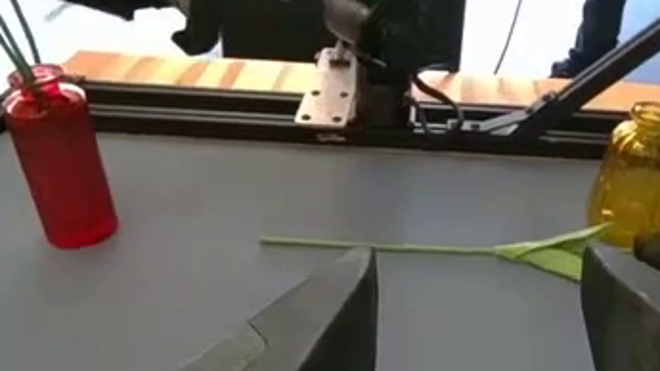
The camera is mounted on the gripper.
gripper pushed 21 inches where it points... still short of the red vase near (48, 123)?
No
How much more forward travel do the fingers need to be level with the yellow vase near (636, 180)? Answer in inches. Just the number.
14.0
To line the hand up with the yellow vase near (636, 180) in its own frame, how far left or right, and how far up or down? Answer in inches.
6.1 to the right / 4.7 down
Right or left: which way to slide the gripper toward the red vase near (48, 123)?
left
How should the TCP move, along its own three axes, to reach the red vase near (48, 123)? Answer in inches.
10.4 to the left / 2.3 down / 11.9 forward
